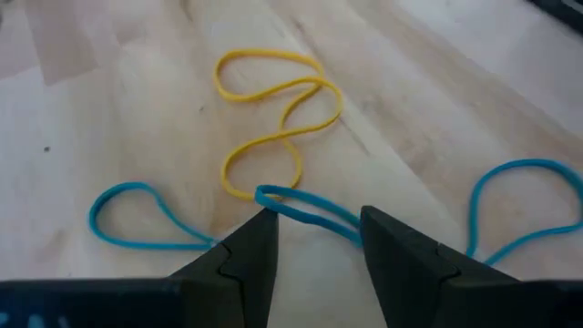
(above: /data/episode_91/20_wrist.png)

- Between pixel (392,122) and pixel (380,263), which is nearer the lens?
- Between pixel (392,122) and pixel (380,263), the nearer to the camera turns out to be pixel (380,263).
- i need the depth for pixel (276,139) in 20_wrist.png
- Pixel (276,139) in 20_wrist.png has a depth from the camera of 13.6 centimeters.
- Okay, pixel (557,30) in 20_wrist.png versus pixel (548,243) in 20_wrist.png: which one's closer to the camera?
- Depth-wise, of pixel (557,30) in 20_wrist.png and pixel (548,243) in 20_wrist.png, the nearer is pixel (548,243) in 20_wrist.png.
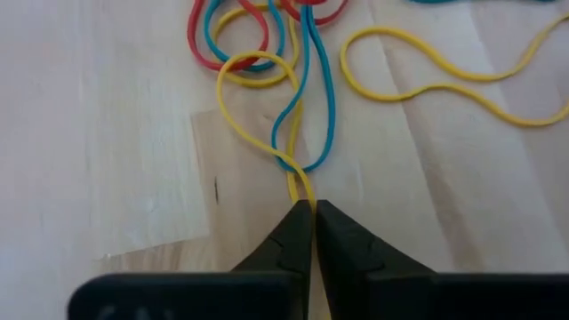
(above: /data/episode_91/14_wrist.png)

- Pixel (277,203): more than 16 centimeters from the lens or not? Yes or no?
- No.
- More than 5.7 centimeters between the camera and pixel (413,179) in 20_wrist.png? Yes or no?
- Yes.
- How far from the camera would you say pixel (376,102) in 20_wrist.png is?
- The depth of pixel (376,102) in 20_wrist.png is 14.5 centimeters.
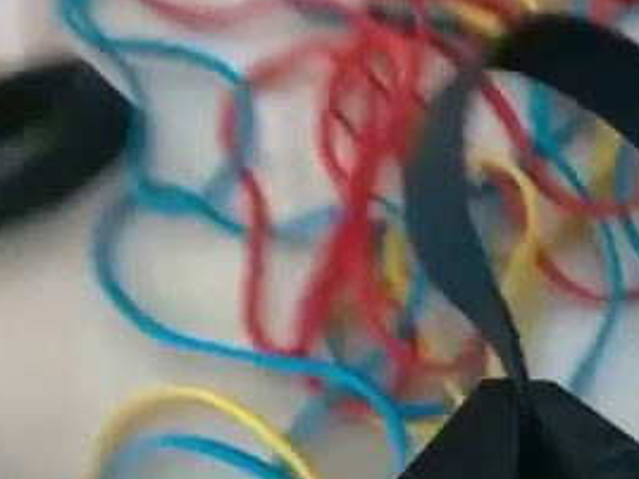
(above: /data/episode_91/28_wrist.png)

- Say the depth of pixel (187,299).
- The distance from the camera to pixel (187,299) is 16.0 centimeters.
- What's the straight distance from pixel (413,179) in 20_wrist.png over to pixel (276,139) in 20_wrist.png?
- The vector from pixel (413,179) in 20_wrist.png to pixel (276,139) in 20_wrist.png has a length of 6.2 centimeters.
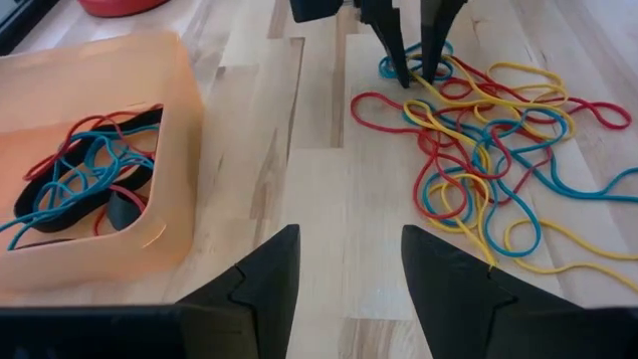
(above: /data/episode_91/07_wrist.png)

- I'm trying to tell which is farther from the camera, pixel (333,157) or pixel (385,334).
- Of the pair pixel (333,157) and pixel (385,334), the one farther out is pixel (333,157).
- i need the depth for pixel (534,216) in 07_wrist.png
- The distance from the camera to pixel (534,216) in 07_wrist.png is 21.1 centimeters.
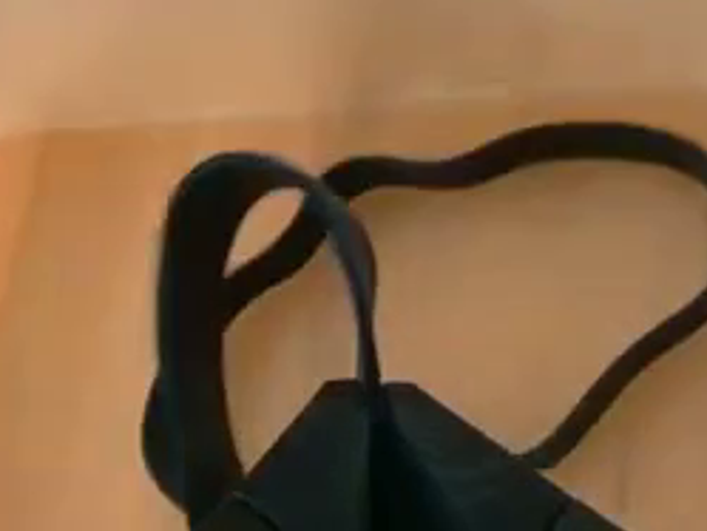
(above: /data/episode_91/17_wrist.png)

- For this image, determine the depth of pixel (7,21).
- The depth of pixel (7,21) is 23.8 centimeters.
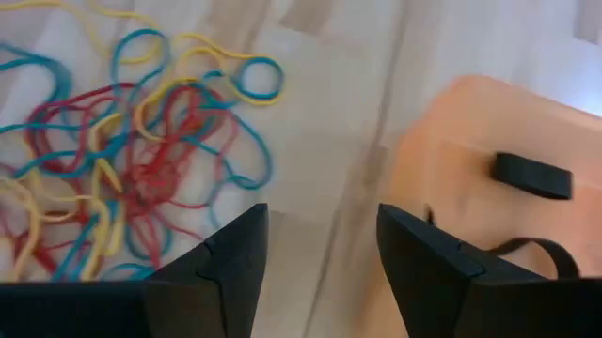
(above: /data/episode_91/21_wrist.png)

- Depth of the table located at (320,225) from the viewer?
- In this image, the depth of the table located at (320,225) is roughly 19.9 centimeters.
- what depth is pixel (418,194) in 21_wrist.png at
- The range from the camera to pixel (418,194) in 21_wrist.png is 21.1 centimeters.
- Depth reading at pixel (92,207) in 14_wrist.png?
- From the lens, pixel (92,207) in 14_wrist.png is about 9.2 centimeters away.
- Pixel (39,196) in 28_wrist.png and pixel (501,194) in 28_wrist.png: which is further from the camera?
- Seen from the camera, of pixel (39,196) in 28_wrist.png and pixel (501,194) in 28_wrist.png the further one is pixel (39,196) in 28_wrist.png.
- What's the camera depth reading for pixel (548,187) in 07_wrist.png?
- The camera sees pixel (548,187) in 07_wrist.png at a depth of 22.4 centimeters.
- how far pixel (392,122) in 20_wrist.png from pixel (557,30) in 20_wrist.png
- A straight line from pixel (392,122) in 20_wrist.png to pixel (557,30) in 20_wrist.png would be 12.1 centimeters long.
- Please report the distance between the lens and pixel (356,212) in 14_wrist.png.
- From the lens, pixel (356,212) in 14_wrist.png is about 9.5 centimeters away.
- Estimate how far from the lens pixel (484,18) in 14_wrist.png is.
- Looking through the camera, pixel (484,18) in 14_wrist.png is about 10.9 centimeters away.
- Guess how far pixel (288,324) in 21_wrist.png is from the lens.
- The image puts pixel (288,324) in 21_wrist.png at a depth of 18.6 centimeters.
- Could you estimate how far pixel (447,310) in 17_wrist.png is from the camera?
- Pixel (447,310) in 17_wrist.png sits 21.5 centimeters from the camera.
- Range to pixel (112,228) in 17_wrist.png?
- The distance between the lens and pixel (112,228) in 17_wrist.png is 25.7 centimeters.
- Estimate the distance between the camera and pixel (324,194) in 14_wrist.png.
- In camera coordinates, pixel (324,194) in 14_wrist.png has a depth of 9.6 centimeters.
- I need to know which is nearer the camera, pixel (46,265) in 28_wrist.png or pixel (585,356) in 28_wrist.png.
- Between pixel (46,265) in 28_wrist.png and pixel (585,356) in 28_wrist.png, the one more in the foreground is pixel (585,356) in 28_wrist.png.
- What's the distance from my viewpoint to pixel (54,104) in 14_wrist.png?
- Looking through the camera, pixel (54,104) in 14_wrist.png is about 9.8 centimeters away.
